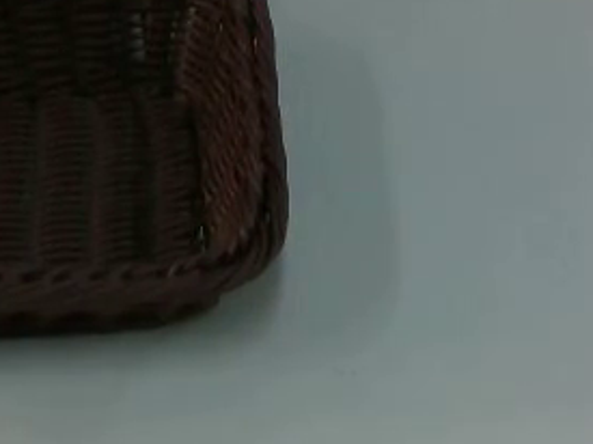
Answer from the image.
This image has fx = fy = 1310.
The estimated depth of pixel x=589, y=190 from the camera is 56.0 cm.
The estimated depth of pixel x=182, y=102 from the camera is 58.3 cm.
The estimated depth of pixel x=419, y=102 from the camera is 60.3 cm.
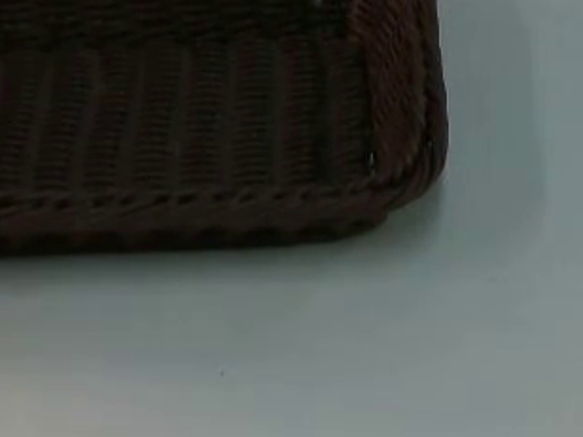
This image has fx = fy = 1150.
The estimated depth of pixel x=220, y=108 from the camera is 55.9 cm.
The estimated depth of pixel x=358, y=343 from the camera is 47.1 cm.
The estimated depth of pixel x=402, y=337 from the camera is 47.0 cm.
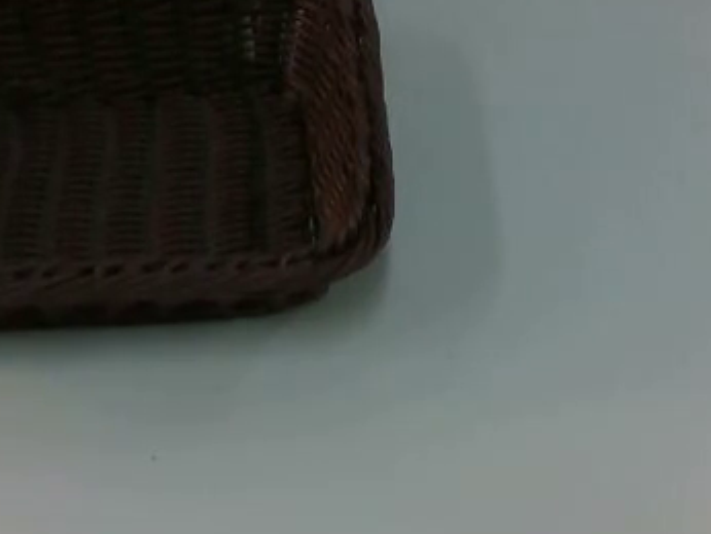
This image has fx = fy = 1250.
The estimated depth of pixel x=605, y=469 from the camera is 45.4 cm.
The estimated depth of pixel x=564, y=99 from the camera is 59.4 cm.
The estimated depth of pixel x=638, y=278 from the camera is 51.7 cm.
